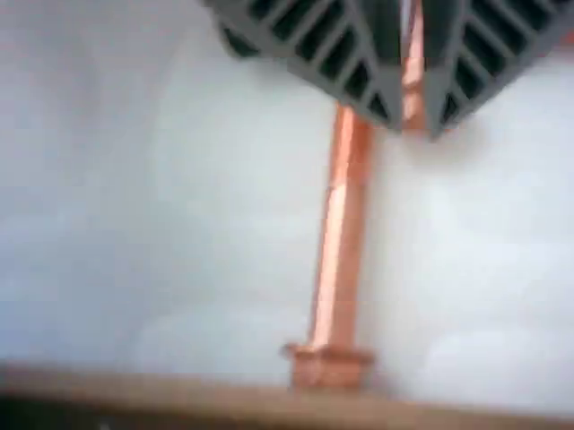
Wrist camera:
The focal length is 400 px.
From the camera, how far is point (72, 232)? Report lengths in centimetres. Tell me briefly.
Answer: Roughly 19.7 cm.
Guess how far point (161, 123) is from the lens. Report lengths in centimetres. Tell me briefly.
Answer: Estimated at 19.4 cm.
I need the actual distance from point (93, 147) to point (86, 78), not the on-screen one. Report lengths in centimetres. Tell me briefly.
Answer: Around 3.2 cm, point to point.
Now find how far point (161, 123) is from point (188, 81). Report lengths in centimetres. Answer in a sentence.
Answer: That's roughly 2.3 cm.
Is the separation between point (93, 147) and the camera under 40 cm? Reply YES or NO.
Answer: YES.
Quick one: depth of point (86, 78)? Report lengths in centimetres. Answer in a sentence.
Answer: I'd say 18.8 cm.
